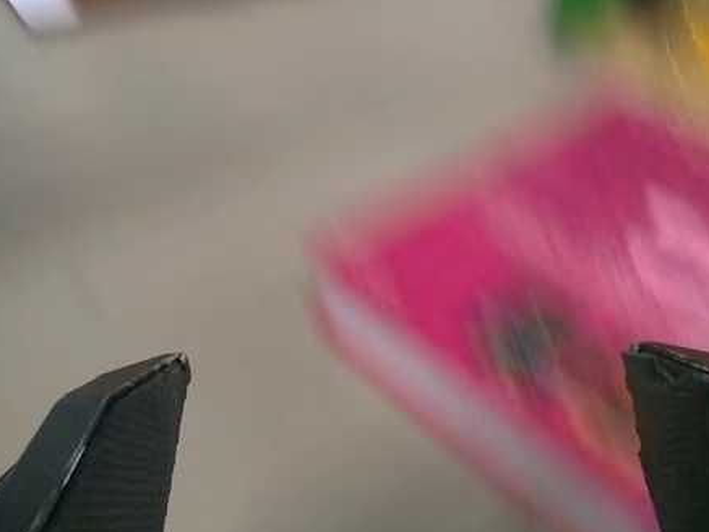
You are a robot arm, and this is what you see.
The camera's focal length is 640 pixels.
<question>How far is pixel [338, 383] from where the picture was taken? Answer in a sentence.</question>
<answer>It's about 8.8 inches away.</answer>
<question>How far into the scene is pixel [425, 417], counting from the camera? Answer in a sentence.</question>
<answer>It's 8.4 inches away.</answer>
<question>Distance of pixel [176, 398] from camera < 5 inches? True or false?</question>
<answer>True</answer>
